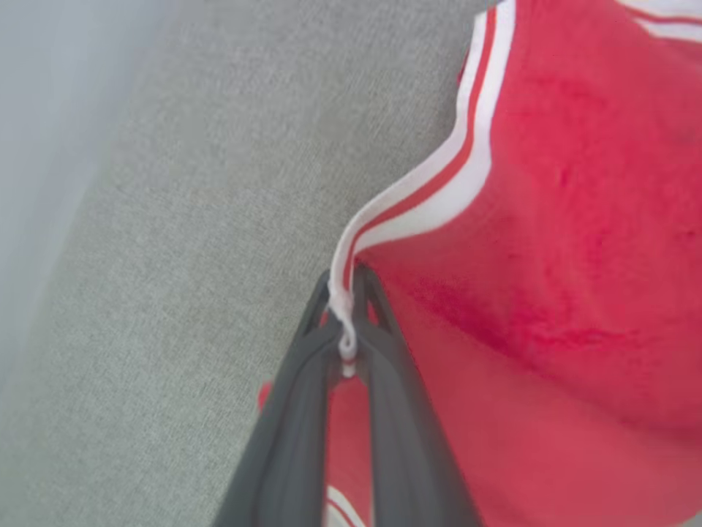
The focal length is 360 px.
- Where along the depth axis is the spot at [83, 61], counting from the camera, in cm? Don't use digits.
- thirty-four centimetres
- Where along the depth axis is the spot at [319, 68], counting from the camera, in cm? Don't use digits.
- twenty centimetres
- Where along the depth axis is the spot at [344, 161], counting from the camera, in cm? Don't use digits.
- nineteen centimetres
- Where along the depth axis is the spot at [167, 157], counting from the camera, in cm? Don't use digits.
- twenty-two centimetres
